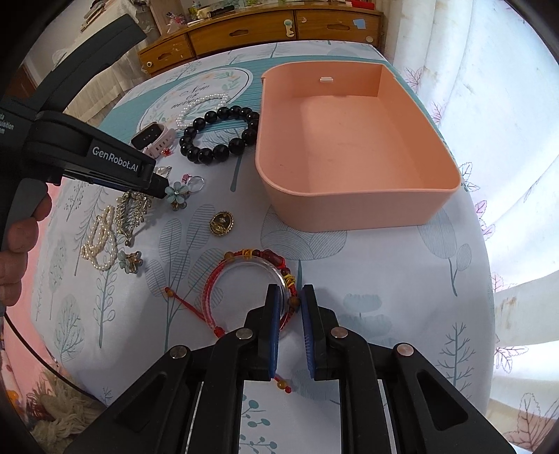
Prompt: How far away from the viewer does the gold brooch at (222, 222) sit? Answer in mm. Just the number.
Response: 157

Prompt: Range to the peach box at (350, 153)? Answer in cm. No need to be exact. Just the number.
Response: 17

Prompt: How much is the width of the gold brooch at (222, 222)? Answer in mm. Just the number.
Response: 20

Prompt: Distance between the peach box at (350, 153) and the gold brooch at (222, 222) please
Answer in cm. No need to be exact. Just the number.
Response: 12

